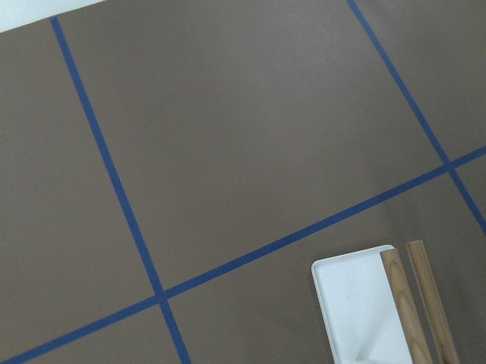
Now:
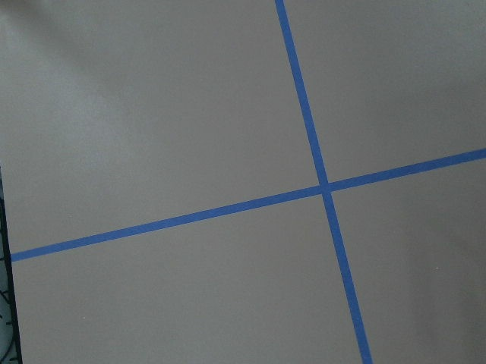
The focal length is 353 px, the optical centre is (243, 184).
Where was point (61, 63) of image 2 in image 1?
out of view
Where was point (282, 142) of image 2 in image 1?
[112, 258]
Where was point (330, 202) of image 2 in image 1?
[168, 310]
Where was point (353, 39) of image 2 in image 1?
[168, 149]
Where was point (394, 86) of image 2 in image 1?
[210, 188]
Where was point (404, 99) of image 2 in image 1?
[221, 199]
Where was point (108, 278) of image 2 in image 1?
out of view
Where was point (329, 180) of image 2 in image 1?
[164, 288]
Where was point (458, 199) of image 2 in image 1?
[279, 283]
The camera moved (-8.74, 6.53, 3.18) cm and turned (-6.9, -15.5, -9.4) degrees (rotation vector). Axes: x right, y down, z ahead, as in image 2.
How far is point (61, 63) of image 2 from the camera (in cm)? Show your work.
In image 1: out of view, so can't triangulate
Estimated depth ≈ 46.3 cm
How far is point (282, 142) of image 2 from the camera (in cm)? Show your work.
In image 1: (112, 258)
Lens distortion: small
Without the rotation = (112, 258) rotated by (6.9, 15.5, 9.4) degrees = (208, 198)
Parallax in x = 208 - 282 = -74 px
Pixels from centre = 208 - 243 = -35 px
Depth = (focal length · move right - pixels from centre · move ahead) / parallax = (353 · (-8.74) - (-35) · 3.18) / (-74) = (-3085.22 - (-111.3)) / (-74) = -2973.92 / (-74) = 40.2 cm
